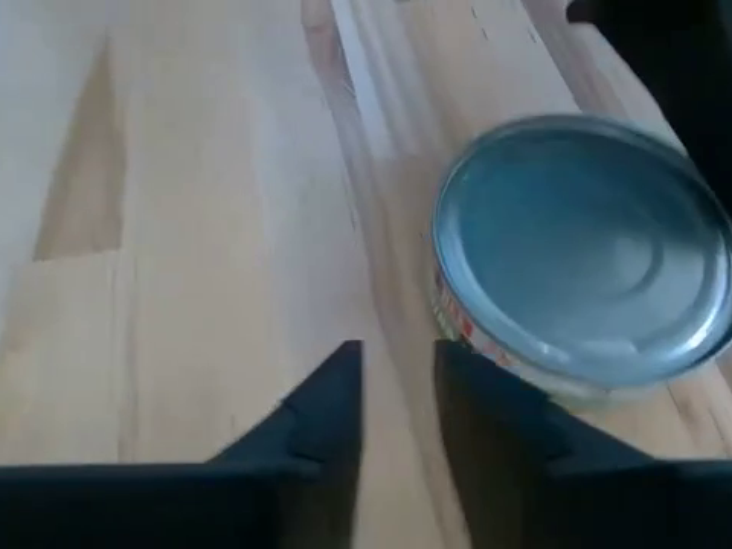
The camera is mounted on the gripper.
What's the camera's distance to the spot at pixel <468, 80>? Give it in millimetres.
approximately 209 millimetres
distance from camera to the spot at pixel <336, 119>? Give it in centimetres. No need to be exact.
approximately 20 centimetres
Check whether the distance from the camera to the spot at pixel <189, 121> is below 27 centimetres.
yes
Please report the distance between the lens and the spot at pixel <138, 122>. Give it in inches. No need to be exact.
approximately 8 inches
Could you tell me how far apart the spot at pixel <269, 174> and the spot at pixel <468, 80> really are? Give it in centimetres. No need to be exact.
approximately 9 centimetres
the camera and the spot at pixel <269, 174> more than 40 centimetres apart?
no
